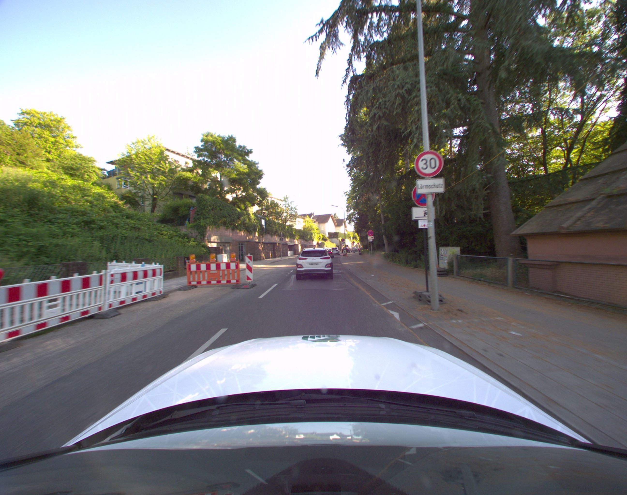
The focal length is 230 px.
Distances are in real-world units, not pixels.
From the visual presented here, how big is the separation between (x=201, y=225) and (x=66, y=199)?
879cm

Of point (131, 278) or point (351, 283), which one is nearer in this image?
point (131, 278)

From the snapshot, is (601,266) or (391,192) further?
(391,192)

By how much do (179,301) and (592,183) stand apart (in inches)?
501

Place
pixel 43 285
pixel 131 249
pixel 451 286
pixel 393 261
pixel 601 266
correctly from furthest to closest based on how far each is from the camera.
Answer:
pixel 393 261 → pixel 131 249 → pixel 451 286 → pixel 601 266 → pixel 43 285

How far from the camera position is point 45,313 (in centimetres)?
585

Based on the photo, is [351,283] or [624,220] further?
[351,283]

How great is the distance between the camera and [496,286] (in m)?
7.13

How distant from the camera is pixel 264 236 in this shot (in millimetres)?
33814

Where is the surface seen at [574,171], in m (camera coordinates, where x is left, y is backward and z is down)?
(-10.38, -9.49, -2.96)

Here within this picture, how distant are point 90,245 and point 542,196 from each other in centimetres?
2275

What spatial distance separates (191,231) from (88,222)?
6.88m

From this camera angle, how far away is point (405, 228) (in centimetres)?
1464

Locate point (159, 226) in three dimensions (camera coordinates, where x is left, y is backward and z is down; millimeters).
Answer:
(13281, -19669, -1590)

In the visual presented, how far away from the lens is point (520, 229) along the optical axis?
7.34m

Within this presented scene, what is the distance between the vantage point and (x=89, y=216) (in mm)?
15318

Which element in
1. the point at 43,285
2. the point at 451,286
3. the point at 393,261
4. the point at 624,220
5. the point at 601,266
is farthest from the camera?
the point at 393,261

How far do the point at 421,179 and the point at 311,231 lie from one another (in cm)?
6540

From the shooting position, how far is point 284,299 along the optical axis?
715cm

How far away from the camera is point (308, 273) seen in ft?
34.7

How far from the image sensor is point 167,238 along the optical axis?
17.2 metres

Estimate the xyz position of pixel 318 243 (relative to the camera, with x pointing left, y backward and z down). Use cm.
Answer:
(-24, -7103, -91)

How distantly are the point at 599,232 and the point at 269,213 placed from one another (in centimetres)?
4308
